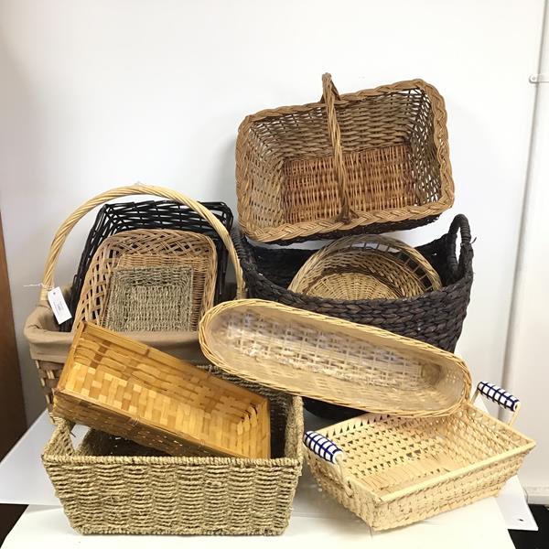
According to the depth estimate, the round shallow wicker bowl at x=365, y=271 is 1.74 m from the camera.
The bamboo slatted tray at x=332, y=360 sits 1.55 m from the camera.
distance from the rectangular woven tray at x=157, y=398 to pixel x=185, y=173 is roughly 0.53 m
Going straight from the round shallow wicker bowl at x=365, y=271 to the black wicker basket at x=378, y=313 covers 0.30 m.
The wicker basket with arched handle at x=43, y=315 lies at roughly 1.63 m from the camera.
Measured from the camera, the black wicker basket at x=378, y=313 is 1.44 m away.
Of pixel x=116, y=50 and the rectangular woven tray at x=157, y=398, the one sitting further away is pixel x=116, y=50.
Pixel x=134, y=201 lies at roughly 1.84 m from the camera.
